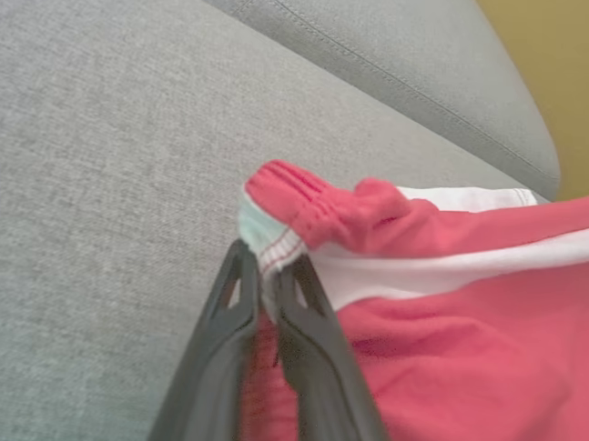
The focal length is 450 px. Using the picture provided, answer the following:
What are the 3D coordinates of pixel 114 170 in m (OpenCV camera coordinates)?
(-0.058, -0.016, 0.140)

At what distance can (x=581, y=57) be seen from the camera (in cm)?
76.6

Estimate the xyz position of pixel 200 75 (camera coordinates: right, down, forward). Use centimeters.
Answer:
(-4.2, -6.6, 19.9)

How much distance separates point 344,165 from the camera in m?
0.22

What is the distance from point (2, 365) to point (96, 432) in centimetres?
2.6

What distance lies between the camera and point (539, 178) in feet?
2.00

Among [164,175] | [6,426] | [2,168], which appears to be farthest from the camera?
[164,175]

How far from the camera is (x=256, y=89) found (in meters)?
0.22

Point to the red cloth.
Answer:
[502, 376]

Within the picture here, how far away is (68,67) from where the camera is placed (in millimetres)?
155

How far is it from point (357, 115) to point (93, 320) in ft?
0.68

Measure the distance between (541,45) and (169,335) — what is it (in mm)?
945

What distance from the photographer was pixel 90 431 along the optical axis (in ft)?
0.32

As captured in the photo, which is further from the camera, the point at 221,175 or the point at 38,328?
the point at 221,175

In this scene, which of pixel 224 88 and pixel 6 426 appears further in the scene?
pixel 224 88

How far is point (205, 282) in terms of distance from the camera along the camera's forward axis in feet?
0.45

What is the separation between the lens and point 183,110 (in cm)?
17.6

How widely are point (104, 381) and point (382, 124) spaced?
0.767ft
